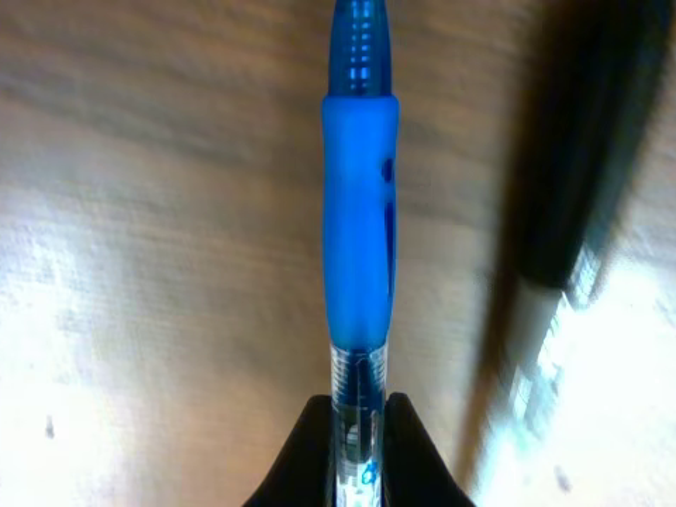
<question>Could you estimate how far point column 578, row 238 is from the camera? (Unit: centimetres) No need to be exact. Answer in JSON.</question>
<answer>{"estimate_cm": 8}</answer>
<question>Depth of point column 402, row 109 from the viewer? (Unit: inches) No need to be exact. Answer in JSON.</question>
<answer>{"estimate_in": 3}</answer>
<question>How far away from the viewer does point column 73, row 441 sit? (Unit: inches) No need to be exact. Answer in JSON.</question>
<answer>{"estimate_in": 4}</answer>
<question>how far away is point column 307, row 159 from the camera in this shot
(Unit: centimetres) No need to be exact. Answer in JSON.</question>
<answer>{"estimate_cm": 8}</answer>
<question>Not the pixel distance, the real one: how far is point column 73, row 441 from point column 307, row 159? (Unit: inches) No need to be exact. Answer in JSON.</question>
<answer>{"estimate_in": 4}</answer>
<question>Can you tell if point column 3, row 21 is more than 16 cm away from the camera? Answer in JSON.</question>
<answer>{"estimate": false}</answer>
